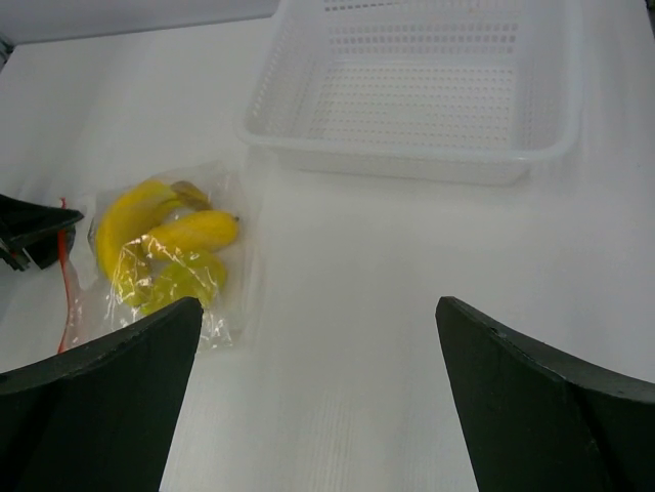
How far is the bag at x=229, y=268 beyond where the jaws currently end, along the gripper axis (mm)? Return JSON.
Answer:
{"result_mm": 217}
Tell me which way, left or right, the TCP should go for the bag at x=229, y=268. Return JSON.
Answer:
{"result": "left"}
